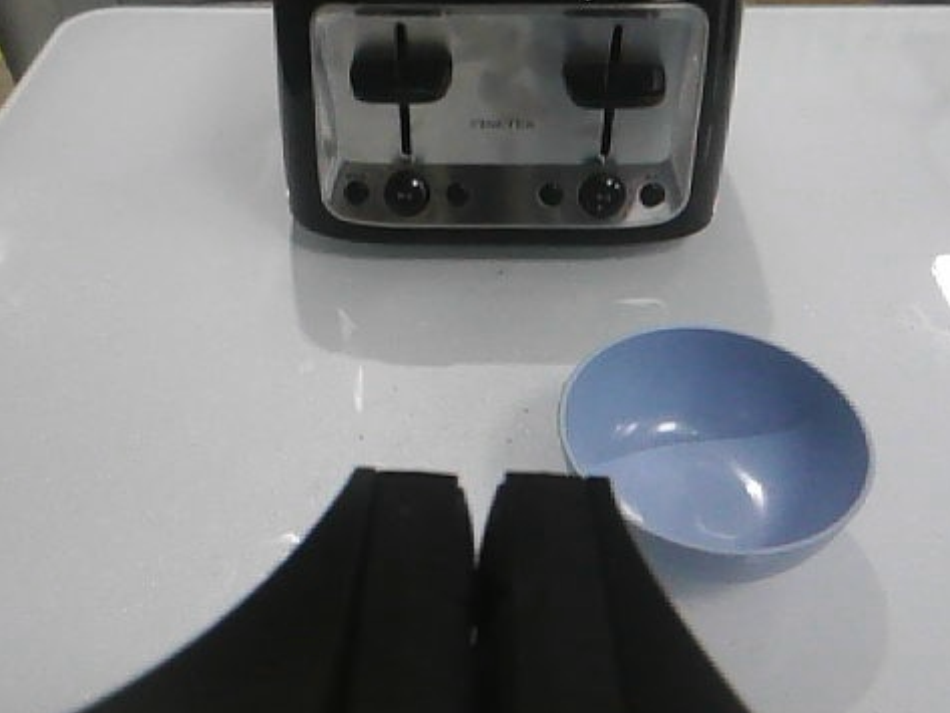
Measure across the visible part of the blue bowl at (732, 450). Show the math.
Physical size ≈ 13.3 cm
Edge pixels: (564, 391), (863, 491)
Apparent size = √((863 − 564)² + (491 − 391)²) = 315 px
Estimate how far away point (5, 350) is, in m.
0.55
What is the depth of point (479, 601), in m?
0.10
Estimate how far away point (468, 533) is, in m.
0.10
